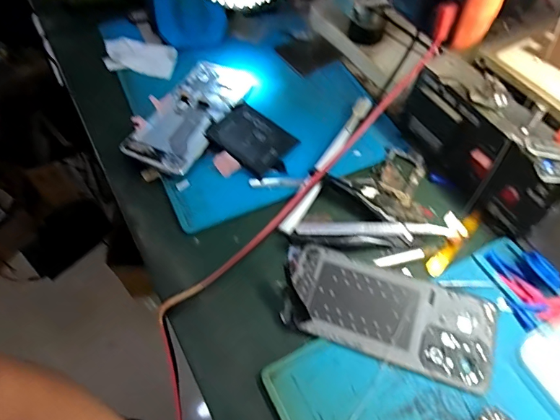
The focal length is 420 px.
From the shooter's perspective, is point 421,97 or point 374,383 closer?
point 374,383

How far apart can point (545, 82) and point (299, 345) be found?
0.931ft

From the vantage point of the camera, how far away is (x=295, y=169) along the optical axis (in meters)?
0.420

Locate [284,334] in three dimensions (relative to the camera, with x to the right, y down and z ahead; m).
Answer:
(0.003, 0.096, 0.325)

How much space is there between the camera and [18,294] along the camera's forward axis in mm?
1102

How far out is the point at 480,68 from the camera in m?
0.375

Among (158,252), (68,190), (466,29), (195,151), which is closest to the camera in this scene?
(466,29)

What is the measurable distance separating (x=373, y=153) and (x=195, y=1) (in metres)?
0.287

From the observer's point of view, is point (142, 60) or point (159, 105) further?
point (142, 60)

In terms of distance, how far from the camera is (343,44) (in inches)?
20.65

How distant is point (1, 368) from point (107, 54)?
1.116ft

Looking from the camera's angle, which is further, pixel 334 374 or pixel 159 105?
pixel 159 105

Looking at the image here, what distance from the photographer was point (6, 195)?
115.5 cm

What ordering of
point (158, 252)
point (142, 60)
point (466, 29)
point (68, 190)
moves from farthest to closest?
point (68, 190)
point (142, 60)
point (158, 252)
point (466, 29)

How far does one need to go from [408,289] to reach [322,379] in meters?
0.099

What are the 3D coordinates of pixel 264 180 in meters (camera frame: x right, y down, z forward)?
(-0.015, -0.028, 0.407)

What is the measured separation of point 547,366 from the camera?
312 millimetres

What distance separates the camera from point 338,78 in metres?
0.481

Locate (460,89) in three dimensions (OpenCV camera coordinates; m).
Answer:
(0.154, -0.103, 0.365)

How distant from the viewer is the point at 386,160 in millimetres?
426

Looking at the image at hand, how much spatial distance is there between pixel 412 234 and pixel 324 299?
0.341 feet

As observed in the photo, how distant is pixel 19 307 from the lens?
1.105m

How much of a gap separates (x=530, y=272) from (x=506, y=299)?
0.034 m
